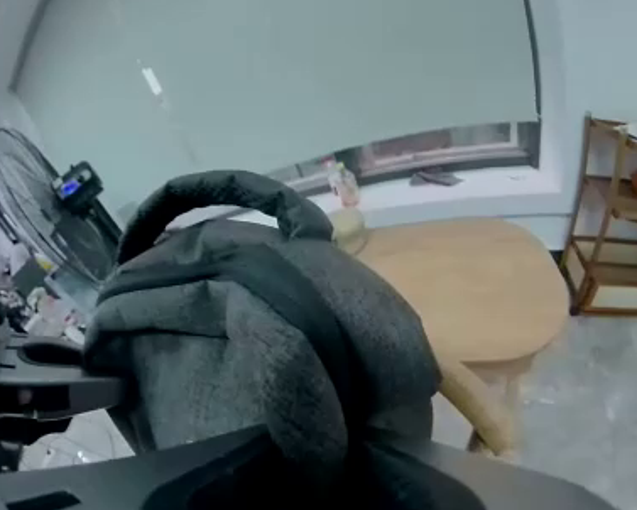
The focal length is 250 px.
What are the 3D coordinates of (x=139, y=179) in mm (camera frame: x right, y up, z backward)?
(-1628, 741, -2087)

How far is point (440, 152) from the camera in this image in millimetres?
1374

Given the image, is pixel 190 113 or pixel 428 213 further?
pixel 190 113

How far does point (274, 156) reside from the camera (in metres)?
1.602

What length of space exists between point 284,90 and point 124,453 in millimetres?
2499

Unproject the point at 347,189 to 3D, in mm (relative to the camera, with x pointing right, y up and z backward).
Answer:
(151, 345, -1356)

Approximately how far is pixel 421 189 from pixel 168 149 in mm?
1839

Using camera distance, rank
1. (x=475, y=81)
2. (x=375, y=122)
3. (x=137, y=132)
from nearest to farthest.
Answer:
(x=475, y=81) → (x=375, y=122) → (x=137, y=132)

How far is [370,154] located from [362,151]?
57 mm

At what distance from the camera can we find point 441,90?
1.079m

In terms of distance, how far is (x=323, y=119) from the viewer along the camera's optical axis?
1.370 m

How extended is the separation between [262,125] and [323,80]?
46.1 cm

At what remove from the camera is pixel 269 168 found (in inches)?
65.54

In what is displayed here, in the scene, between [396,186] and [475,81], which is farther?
[396,186]

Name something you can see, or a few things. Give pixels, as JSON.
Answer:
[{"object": "bag", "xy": [266, 318]}, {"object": "chair", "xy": [497, 414]}]

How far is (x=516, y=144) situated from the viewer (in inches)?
45.67

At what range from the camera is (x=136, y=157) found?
1949 millimetres

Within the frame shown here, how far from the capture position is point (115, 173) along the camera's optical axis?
2121 millimetres
